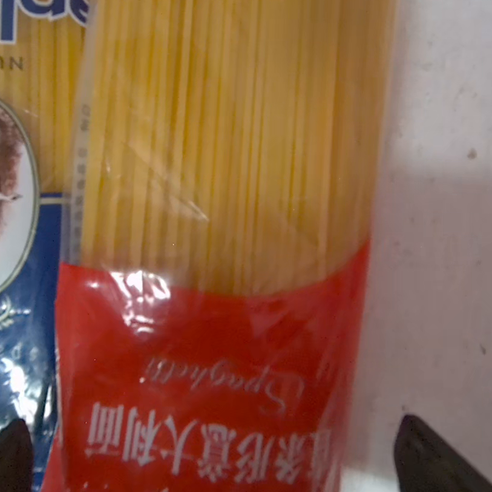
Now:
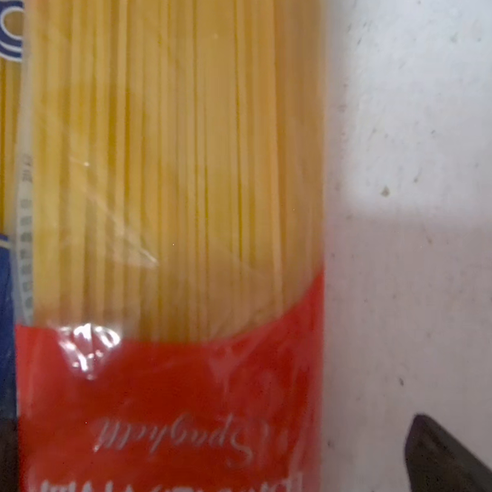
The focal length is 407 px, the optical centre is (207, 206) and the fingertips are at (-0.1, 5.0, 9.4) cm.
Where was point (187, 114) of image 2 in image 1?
[251, 72]
